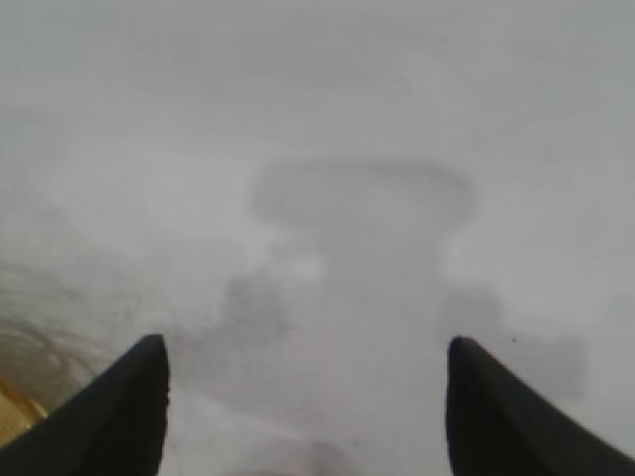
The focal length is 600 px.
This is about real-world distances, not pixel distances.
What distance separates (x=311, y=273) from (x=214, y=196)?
0.183 feet

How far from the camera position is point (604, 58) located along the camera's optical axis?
0.258 metres

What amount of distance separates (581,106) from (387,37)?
0.287 feet

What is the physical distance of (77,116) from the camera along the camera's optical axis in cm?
28.0

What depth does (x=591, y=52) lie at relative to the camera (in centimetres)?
25.9

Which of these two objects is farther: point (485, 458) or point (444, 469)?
point (444, 469)

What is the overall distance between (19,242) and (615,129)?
0.873ft

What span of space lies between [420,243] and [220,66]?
0.121m

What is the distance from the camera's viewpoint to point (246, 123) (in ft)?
0.892

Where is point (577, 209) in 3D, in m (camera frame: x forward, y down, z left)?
(0.255, -0.012, -0.108)

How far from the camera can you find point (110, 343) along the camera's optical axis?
271 millimetres

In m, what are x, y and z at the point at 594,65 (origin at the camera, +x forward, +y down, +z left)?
(0.258, -0.073, -0.117)

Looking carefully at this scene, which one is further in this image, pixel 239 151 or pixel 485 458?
pixel 239 151

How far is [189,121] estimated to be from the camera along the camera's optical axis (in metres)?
0.275

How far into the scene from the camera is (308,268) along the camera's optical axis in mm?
264

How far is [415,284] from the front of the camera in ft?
0.850

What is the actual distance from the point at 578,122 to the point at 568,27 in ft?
0.136

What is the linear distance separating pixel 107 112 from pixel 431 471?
8.33 inches

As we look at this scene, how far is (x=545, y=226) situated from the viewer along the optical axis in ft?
0.838

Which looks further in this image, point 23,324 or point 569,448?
point 23,324

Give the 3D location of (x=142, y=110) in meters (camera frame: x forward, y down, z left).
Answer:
(0.277, -0.059, 0.080)
